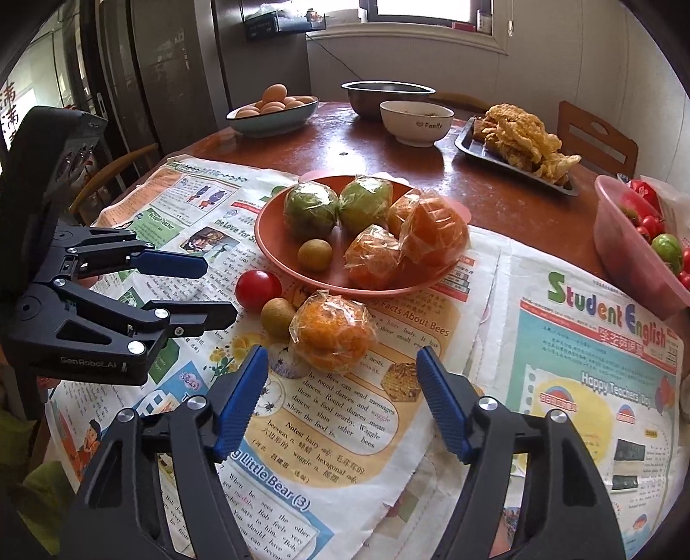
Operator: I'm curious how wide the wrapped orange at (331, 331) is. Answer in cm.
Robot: 4.1 cm.
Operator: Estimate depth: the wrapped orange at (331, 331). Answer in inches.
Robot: 4.8 in.
